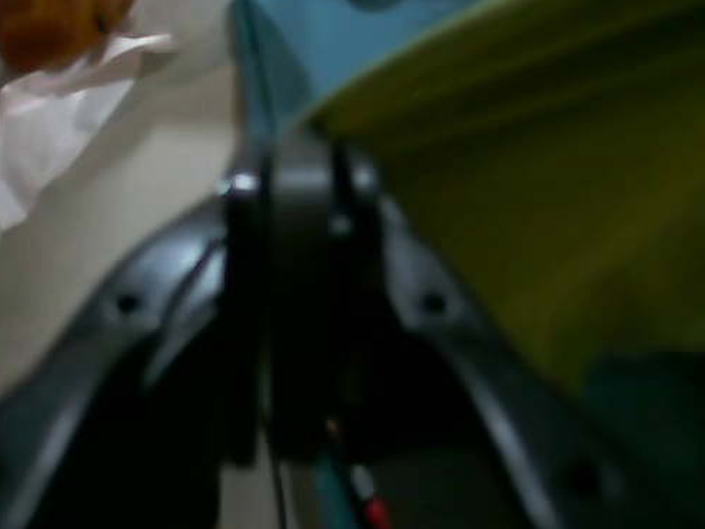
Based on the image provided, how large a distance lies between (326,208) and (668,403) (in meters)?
0.338

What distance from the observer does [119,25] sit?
1.672 ft

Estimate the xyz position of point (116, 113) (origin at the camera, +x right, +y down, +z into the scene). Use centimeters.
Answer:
(-16.5, -10.6, 52.9)

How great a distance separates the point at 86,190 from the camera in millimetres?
503

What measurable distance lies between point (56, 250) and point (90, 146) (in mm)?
80

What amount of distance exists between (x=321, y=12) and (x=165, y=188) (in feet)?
0.555

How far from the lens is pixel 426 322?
0.269ft

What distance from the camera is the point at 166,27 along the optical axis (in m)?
0.512

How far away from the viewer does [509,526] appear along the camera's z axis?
0.066 metres

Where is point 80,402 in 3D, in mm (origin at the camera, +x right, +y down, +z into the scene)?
(-25, 13, 70)

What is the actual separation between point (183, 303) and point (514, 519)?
4.2cm

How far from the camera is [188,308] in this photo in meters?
0.087

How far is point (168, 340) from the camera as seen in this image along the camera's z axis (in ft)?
0.270

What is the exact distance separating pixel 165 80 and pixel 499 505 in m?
0.513

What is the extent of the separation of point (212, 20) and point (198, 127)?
0.250ft

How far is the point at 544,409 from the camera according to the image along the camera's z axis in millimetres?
71

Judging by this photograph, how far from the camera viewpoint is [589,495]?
0.064m

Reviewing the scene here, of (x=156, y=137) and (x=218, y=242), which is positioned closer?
(x=218, y=242)

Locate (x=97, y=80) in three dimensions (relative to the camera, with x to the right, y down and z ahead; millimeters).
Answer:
(-172, -124, 509)
